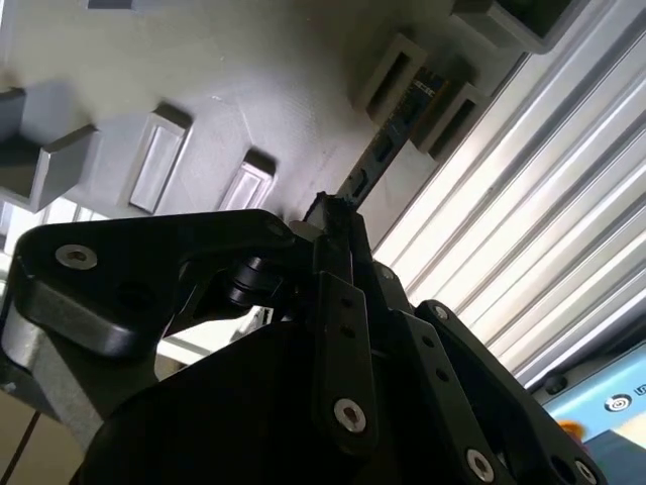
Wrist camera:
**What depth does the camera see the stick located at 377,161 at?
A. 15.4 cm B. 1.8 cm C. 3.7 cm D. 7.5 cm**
A

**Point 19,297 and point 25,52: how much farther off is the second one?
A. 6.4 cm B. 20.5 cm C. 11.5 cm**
C

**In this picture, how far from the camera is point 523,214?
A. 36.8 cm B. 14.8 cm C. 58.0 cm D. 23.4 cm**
D

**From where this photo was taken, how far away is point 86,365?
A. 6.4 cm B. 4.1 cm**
A

